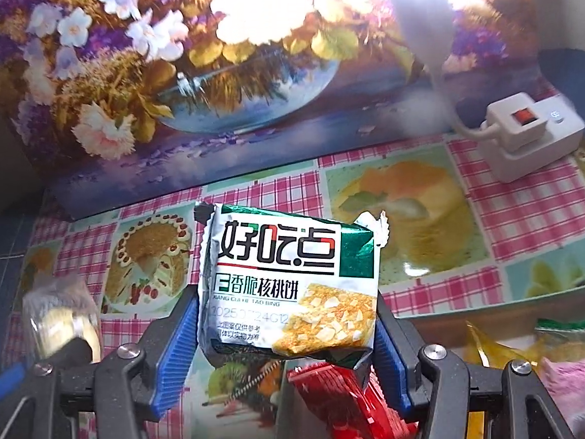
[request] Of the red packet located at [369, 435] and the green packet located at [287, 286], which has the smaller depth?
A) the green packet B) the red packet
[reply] A
